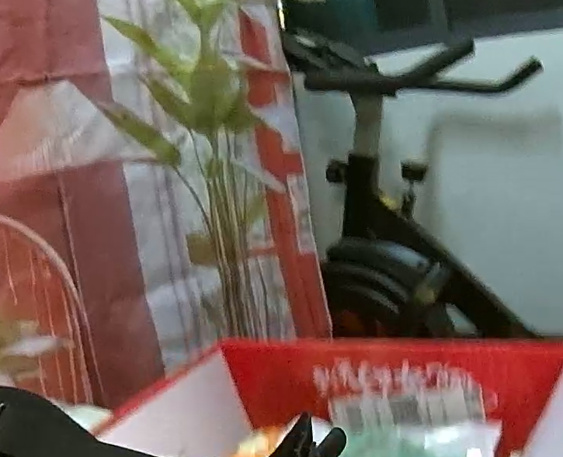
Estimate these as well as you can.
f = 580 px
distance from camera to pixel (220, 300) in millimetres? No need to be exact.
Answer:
Roughly 941 millimeters.
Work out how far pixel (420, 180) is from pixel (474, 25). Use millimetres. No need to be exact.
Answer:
~544 millimeters
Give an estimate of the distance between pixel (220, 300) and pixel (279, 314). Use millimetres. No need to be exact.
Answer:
140 millimeters
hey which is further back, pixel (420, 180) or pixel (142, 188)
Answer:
Probably pixel (420, 180).
